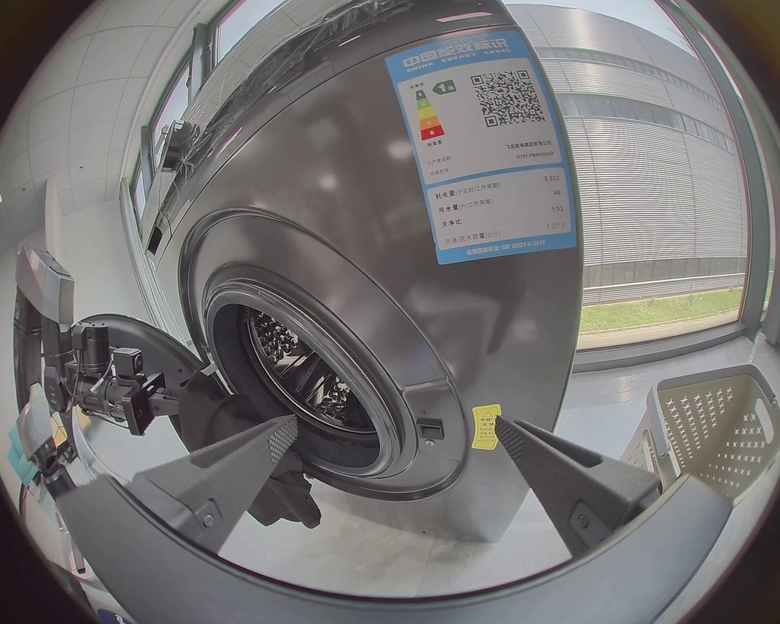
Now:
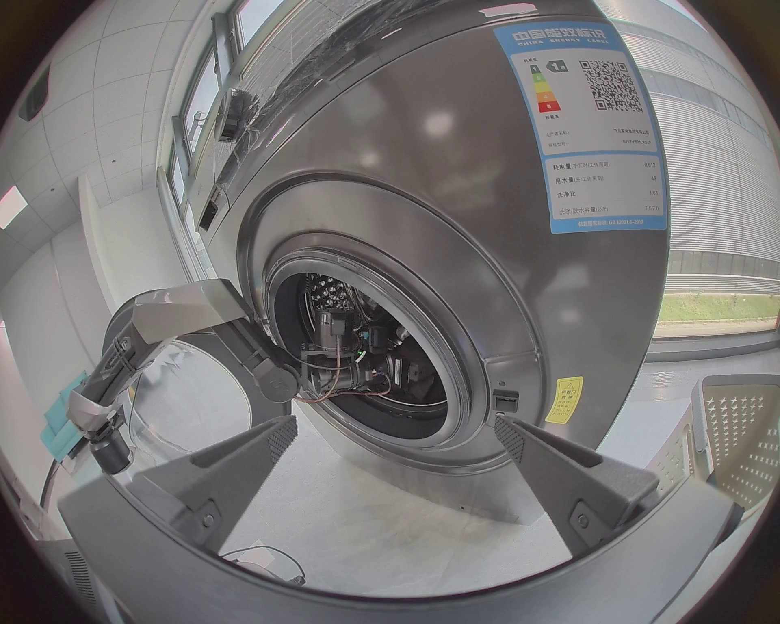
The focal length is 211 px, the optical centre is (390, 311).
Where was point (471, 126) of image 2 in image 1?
[359, 162]
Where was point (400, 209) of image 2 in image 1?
[305, 245]
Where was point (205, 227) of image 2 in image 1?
[152, 251]
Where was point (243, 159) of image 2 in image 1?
[181, 191]
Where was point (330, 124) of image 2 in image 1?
[246, 163]
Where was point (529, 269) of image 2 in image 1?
[425, 300]
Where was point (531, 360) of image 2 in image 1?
[446, 389]
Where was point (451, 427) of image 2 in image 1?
[387, 456]
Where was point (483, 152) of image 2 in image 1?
[370, 187]
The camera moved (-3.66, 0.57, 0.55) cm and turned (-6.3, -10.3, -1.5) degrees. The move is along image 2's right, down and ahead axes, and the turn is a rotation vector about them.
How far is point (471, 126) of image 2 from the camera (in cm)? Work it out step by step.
Match in image 1: (359, 162)
Lens distortion: too large to triangulate
Estimated depth ≈ 7.8 cm
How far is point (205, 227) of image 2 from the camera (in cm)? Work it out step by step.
Match in image 1: (152, 251)
Lens distortion: too large to triangulate
Estimated depth ≈ 29.2 cm
